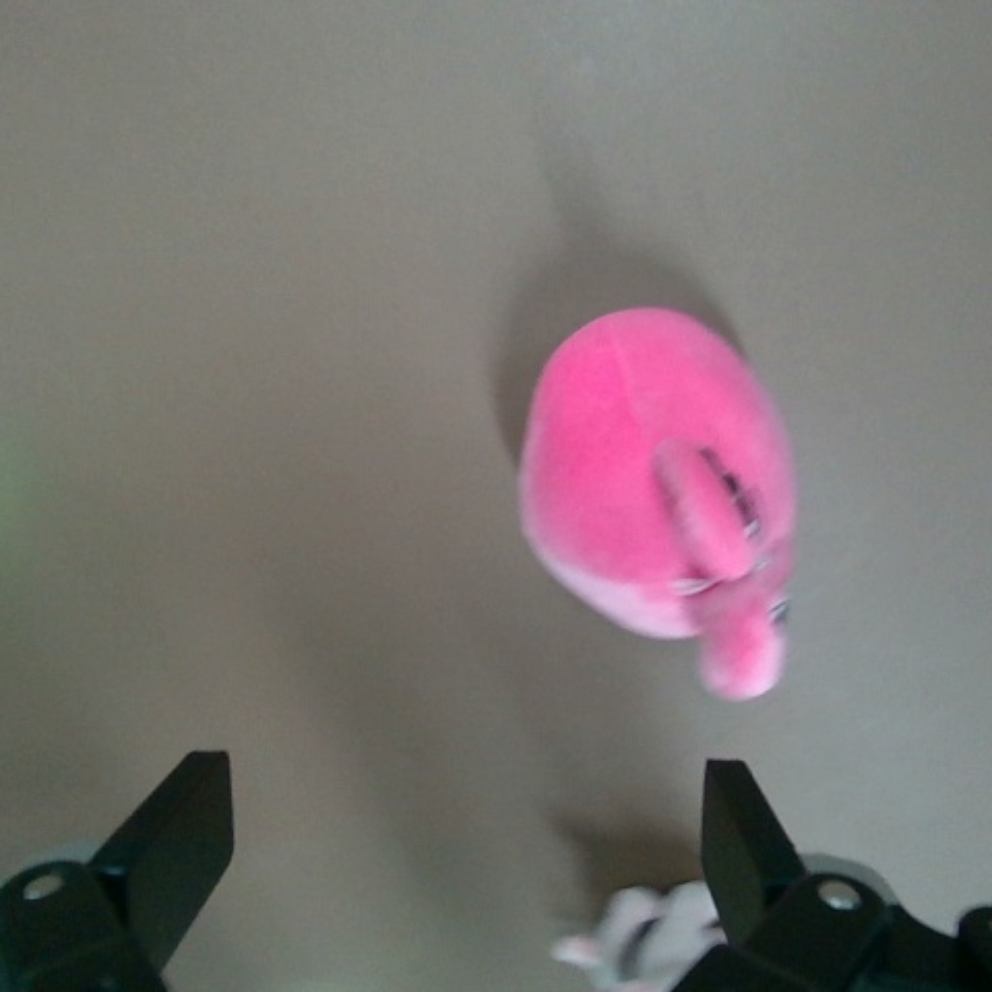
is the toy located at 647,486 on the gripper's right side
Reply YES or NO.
YES
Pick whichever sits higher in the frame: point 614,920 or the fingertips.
the fingertips
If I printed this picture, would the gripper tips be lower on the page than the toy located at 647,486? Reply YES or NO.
YES
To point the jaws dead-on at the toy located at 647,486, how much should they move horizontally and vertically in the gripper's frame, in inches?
right 3; up 2
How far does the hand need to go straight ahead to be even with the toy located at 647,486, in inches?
8
